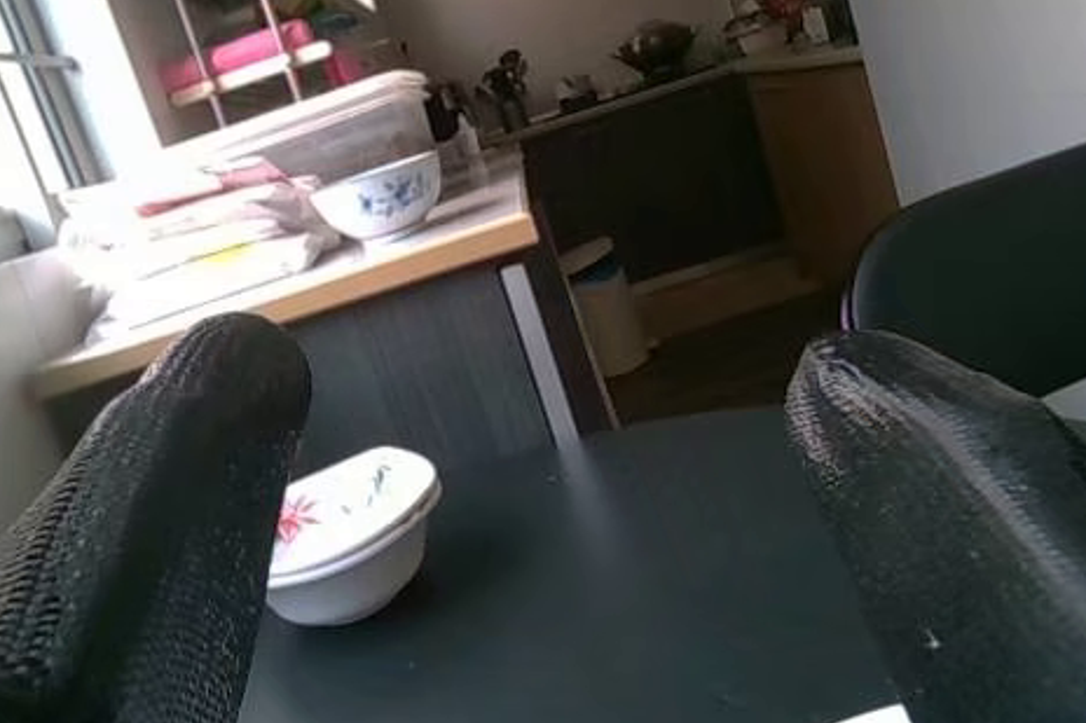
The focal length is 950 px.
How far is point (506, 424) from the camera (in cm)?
77.1
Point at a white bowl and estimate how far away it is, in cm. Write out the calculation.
Location: (382, 202)
Endpoints: (328, 223), (440, 183)
Apparent size = sqrt((440 - 328)**2 + (223 - 183)**2) = 119 px
Actual size ~ 10.4 cm
Depth = focal length * actual size / apparent size = 950 * 10.4 / 119 = 83.0 cm
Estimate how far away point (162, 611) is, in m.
0.065
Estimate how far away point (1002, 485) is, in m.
0.067
